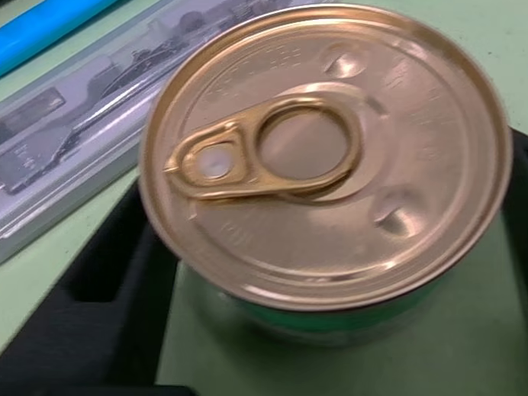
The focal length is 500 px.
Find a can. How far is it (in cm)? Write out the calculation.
Pixel: (326, 159)
Opposite edges: (197, 51), (454, 264)
Apparent size = √((454 − 197)² + (264 − 51)²) = 334 px
Physical size ≈ 6.6 cm
Depth = focal length × physical size ÷ apparent size = 500 × 6.6 ÷ 334 = 9.9 cm
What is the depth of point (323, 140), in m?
0.096
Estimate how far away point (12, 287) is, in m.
0.122
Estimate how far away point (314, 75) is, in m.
0.103
